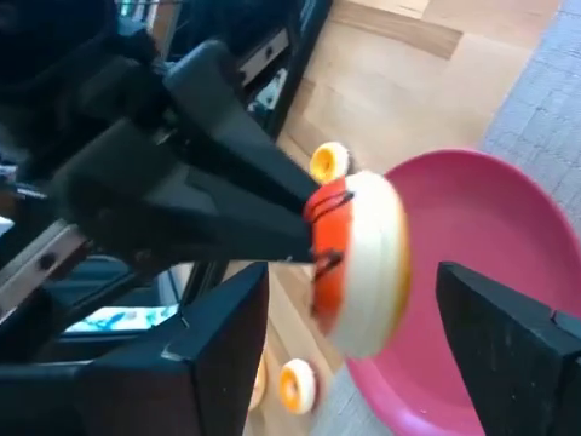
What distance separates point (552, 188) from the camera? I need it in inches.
It's 8.7 in away.
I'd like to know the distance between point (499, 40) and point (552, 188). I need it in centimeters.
11.4 cm
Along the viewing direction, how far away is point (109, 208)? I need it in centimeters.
I'd estimate 12.3 cm.
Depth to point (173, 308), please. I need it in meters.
It's roughly 0.660 m from the lens.
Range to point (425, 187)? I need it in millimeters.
It's roughly 287 mm from the lens.
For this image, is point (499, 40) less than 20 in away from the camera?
yes
